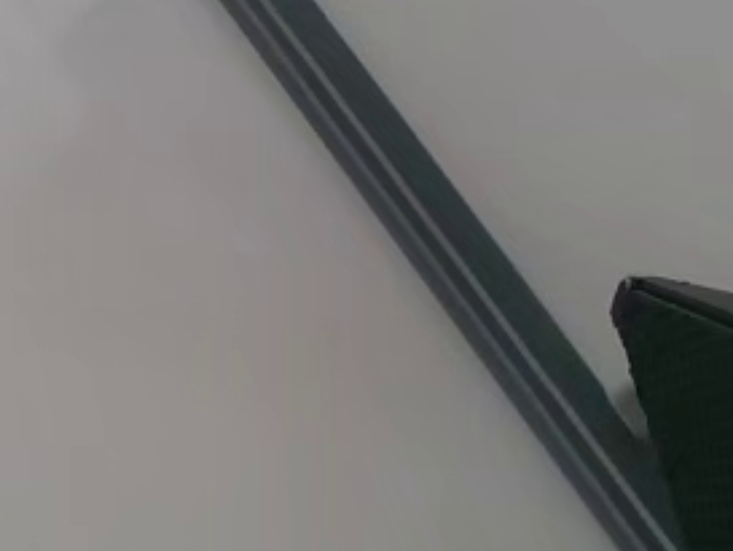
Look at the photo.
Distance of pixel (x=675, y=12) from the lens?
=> 614 millimeters.
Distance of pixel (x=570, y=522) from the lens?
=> 588 millimeters.
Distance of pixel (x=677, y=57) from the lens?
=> 616 millimeters.
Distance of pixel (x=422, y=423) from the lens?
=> 598 millimeters.
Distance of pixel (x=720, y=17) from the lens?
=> 608 millimeters.
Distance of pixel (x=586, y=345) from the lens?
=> 633 millimeters.
